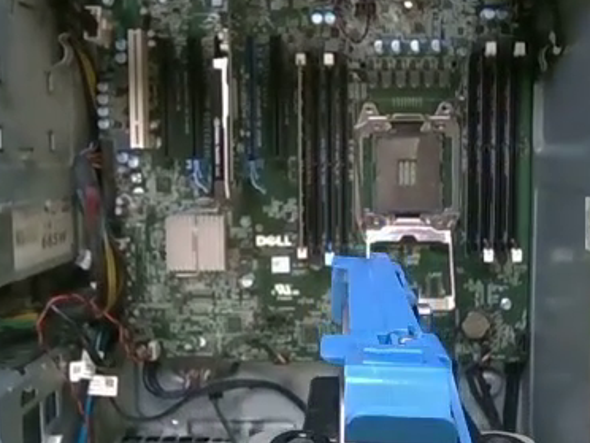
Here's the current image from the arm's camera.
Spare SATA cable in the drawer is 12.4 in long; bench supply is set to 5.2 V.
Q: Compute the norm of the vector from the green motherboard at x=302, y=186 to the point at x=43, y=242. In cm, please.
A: 18.1 cm.
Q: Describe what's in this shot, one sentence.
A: A blue gripper reaches over a green Dell motherboard inside an open computer case, with an open CPU socket, memory slots and cabling around it.
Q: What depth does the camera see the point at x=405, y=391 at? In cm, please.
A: 11.5 cm.
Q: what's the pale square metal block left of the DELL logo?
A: It's a heatsink.
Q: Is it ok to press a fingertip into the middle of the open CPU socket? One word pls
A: No
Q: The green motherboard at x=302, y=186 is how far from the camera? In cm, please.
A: 46.9 cm.
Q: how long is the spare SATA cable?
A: 12.4 in
